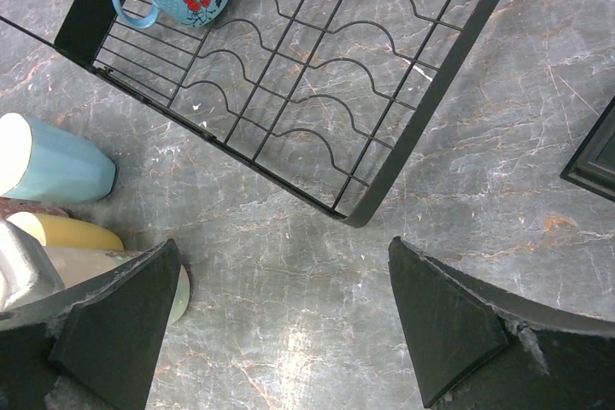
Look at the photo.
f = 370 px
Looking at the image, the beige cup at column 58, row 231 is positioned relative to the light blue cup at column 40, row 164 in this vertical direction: down.
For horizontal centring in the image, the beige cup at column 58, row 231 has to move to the right.
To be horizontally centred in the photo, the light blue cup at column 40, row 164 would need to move right.
